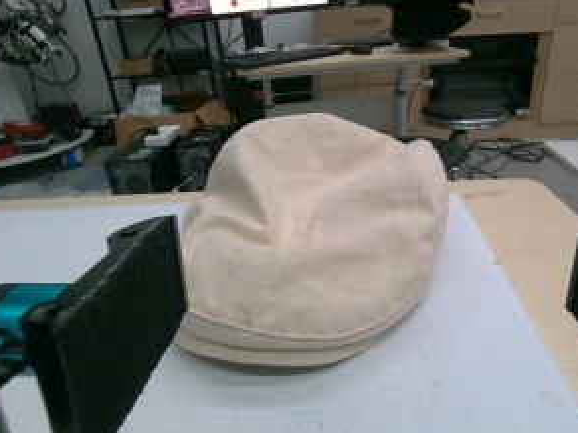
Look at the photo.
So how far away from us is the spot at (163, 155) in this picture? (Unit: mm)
1710 mm
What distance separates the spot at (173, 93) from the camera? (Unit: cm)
292.9 cm
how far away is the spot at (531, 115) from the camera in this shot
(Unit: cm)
250.2 cm
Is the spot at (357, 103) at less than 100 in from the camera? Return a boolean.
true
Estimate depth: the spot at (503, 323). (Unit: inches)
9.4 in
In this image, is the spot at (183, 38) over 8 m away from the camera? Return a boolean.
false
